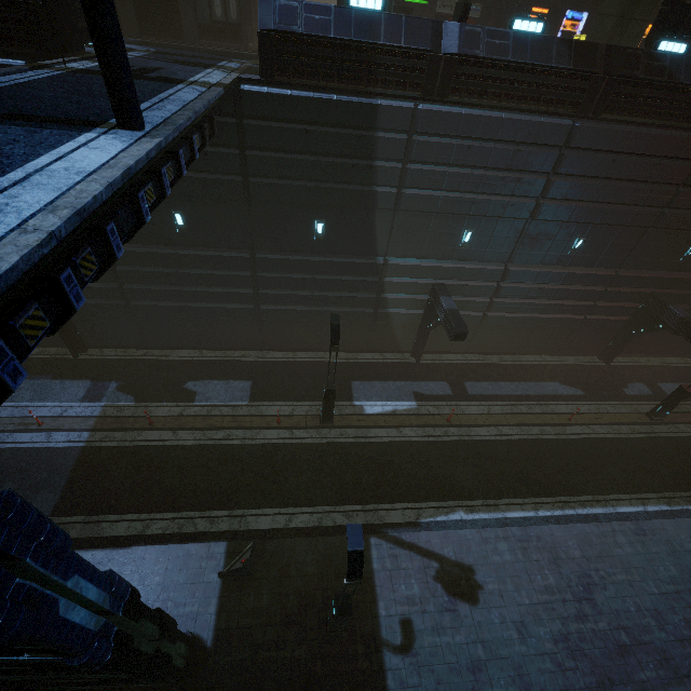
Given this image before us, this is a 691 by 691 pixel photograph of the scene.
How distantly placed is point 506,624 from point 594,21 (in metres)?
23.3

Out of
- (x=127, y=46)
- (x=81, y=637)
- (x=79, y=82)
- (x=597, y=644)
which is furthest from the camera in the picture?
(x=127, y=46)

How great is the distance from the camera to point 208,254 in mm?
14961

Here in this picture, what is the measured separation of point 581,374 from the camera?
20438 mm

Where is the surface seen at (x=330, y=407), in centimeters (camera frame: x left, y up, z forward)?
(64, -275, 1528)

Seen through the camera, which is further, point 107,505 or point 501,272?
point 501,272

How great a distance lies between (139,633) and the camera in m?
6.96

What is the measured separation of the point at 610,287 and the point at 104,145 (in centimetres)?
2183

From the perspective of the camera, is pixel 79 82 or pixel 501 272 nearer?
pixel 79 82

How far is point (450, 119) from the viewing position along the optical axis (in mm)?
12180

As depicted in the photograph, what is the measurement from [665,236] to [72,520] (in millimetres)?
27600

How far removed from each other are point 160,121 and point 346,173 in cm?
797

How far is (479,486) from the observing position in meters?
14.7

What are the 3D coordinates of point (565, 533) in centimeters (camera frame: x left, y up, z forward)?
(-863, -740, 1357)

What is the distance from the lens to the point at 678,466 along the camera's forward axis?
16.4m

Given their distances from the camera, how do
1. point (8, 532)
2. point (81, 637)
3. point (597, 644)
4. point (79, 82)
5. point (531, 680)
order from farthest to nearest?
point (597, 644) → point (531, 680) → point (79, 82) → point (81, 637) → point (8, 532)

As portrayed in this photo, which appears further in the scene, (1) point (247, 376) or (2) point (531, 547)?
(1) point (247, 376)

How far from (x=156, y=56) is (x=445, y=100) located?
427 inches

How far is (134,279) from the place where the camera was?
1548cm

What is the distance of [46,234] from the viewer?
9.96 feet

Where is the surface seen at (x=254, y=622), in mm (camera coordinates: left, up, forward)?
(2816, -8548, 10664)

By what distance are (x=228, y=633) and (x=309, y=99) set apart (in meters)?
17.0

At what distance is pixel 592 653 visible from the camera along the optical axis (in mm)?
10930
